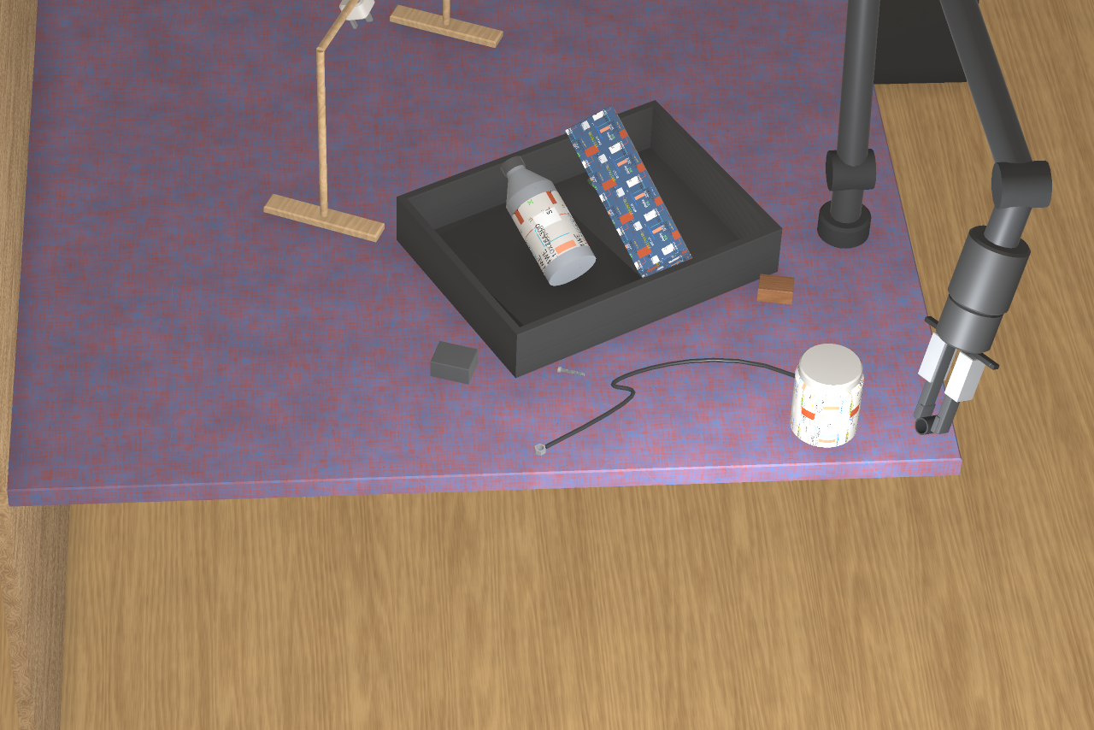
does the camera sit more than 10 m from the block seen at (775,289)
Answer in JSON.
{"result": false}
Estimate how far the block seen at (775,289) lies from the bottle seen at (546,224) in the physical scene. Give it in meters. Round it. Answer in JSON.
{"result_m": 0.3}
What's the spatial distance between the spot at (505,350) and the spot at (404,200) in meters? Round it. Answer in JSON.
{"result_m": 0.3}
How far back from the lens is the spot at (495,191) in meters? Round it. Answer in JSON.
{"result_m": 4.2}
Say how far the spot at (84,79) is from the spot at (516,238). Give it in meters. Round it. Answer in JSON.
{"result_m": 0.7}
